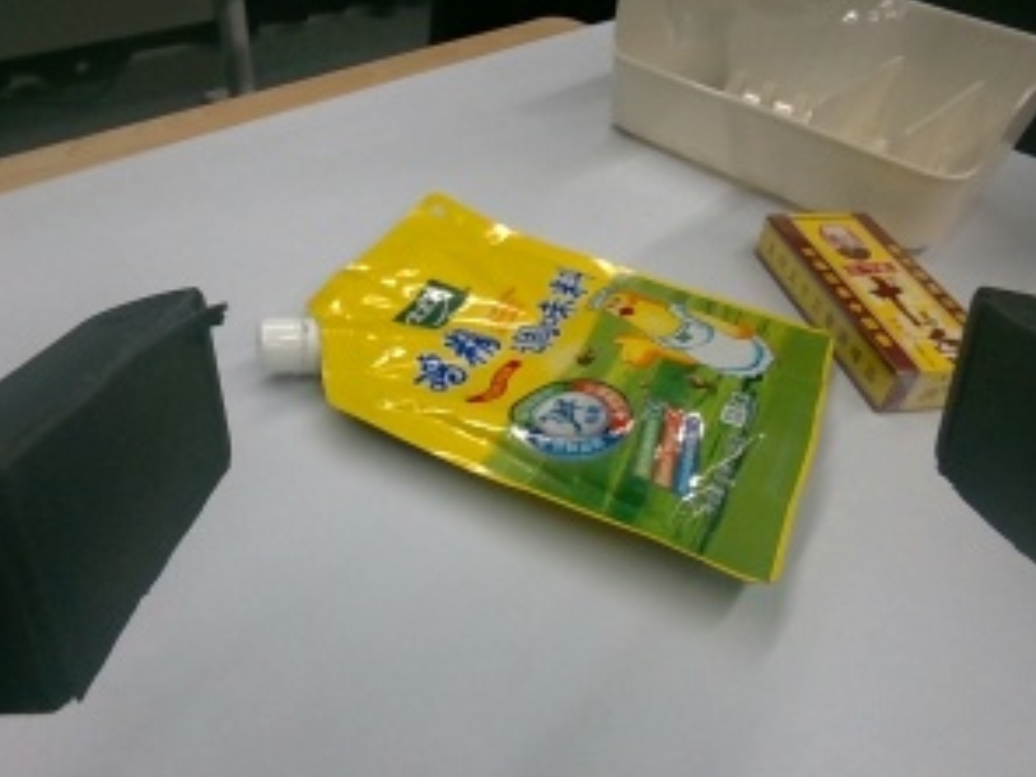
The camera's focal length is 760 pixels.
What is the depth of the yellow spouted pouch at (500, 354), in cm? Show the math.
Real span ≈ 20.2 cm
Edges: (318, 289), (809, 465)
Apparent span = √((809 - 318)² + (465 - 289)²) = 522 px
Depth = focal length · real span / apparent span = 760 · 20.2 / 522 = 29.4 cm
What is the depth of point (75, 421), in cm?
6.4
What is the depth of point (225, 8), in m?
1.676
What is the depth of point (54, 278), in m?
0.319
